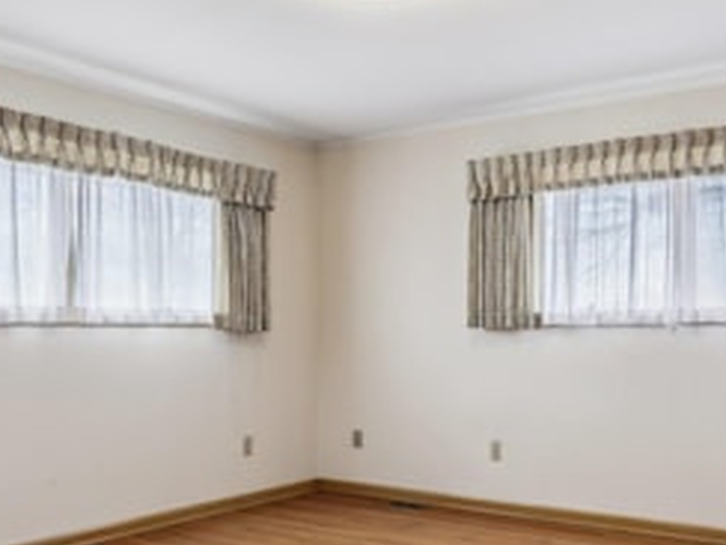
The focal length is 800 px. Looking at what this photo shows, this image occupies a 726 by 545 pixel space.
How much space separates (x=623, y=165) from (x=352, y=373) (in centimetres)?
234

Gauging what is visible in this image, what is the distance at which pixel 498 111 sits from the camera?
16.1 ft

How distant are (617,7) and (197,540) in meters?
3.35

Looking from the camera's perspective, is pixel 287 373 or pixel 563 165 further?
pixel 287 373

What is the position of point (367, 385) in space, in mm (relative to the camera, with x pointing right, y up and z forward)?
(70, -780, 5460)

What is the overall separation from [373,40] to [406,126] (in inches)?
59.0

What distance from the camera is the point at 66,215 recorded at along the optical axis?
14.5 ft

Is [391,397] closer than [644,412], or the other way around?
[644,412]

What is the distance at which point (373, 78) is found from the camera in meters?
4.44

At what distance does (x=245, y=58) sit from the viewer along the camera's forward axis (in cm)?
422

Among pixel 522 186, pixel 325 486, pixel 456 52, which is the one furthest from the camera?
pixel 325 486

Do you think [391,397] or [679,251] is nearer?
[679,251]

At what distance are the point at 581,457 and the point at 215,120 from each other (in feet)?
9.81

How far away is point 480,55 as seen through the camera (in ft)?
13.1

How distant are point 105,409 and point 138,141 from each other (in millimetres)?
1465

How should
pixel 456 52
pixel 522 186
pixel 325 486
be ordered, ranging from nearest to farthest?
pixel 456 52 → pixel 522 186 → pixel 325 486

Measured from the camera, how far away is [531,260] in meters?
4.63

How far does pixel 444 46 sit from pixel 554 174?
43.2 inches

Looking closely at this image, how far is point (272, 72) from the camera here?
4.42 m

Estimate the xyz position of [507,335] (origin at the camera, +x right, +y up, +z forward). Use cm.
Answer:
(90, -39, 478)

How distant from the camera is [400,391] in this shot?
5278mm

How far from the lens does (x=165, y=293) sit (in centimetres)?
481

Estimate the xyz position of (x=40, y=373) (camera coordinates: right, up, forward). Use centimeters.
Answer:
(-155, -52, 427)
